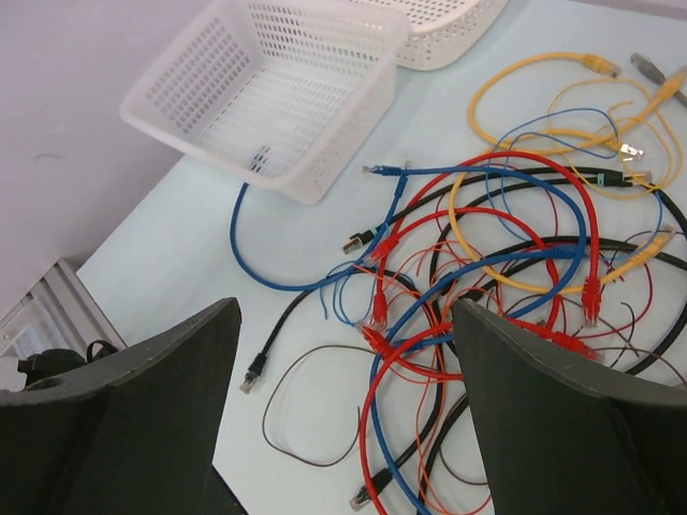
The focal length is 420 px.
> In image coordinates, must the red plug at pixel <593, 284> move up or down to reach the white perforated plastic basket at pixel <447, 26>?
a: down b: up
b
> left or right: which way must the white perforated plastic basket at pixel <447, 26> shift to be centred horizontally in the frame?
a: left b: right
a
> in the frame, does the red plug at pixel <593, 284> sit left or right of the white perforated plastic basket at pixel <447, 26>?
a: right b: left
a
